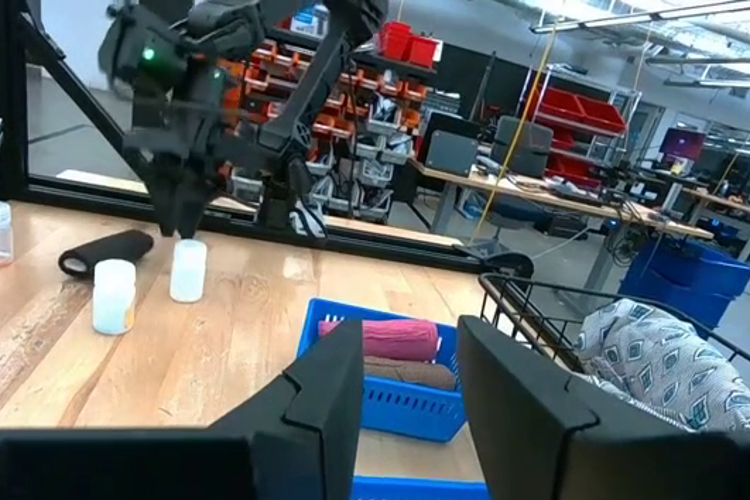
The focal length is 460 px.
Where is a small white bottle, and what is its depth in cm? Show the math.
Position in the image: (115, 270)
Opposite edges: (113, 260), (113, 334)
Size in pixels = 334 - 260 = 74 px
True size ≈ 6.7 cm
Depth = focal length · true size / size in pixels = 460 · 6.7 / 74 = 41.6 cm
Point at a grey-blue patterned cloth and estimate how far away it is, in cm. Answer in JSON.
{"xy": [641, 350], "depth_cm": 37.6}
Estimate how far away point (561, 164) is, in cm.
337.9
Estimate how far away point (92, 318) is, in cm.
42.7
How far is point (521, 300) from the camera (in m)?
0.664
